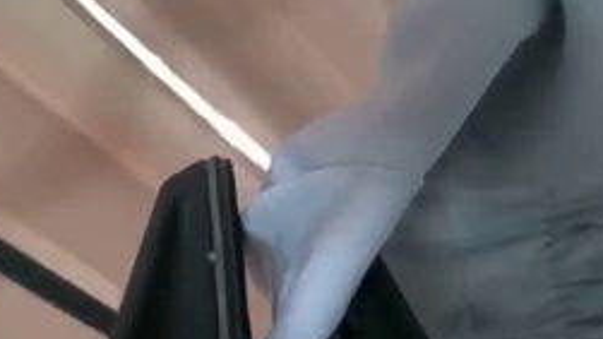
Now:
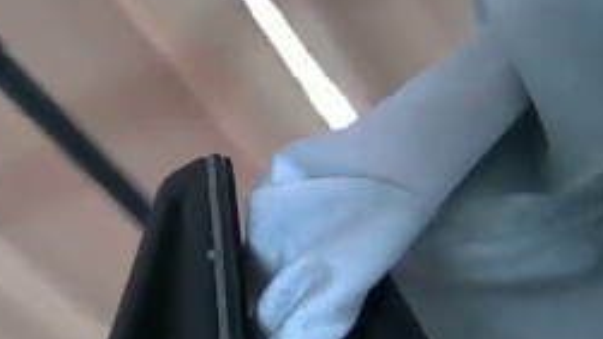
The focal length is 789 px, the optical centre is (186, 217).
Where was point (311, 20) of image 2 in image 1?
[201, 65]
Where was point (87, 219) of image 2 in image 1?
[27, 292]
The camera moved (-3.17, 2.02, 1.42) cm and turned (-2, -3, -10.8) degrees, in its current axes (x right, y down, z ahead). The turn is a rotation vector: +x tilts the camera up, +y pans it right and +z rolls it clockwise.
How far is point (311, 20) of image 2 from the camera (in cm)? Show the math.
Match in image 1: (201, 65)
Lens distortion: small
With the camera's turn undone = (201, 65) rotated by (2, 3, 10.8) degrees = (274, 45)
Parallax in x = 274 - 311 = -37 px
Pixels from centre = 274 - 186 = 88 px
Depth = (focal length * move right - pixels from centre * move ahead) / parallax = (789 * (-3.17) - 88 * 1.42) / (-37) = (-2501.13 - 124.96) / (-37) = -2626.09 / (-37) = 71.0 cm
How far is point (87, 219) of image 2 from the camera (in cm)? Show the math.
Match in image 1: (27, 292)
Lens distortion: small
With the camera's turn undone = (27, 292) rotated by (2, 3, 10.8) degrees = (61, 237)
Parallax in x = 61 - 87 = -26 px
Pixels from centre = 61 - 186 = -125 px
Depth = (focal length * move right - pixels from centre * move ahead) / parallax = (789 * (-3.17) - (-125) * 1.42) / (-26) = (-2501.13 - (-177.5)) / (-26) = -2323.63 / (-26) = 89.4 cm
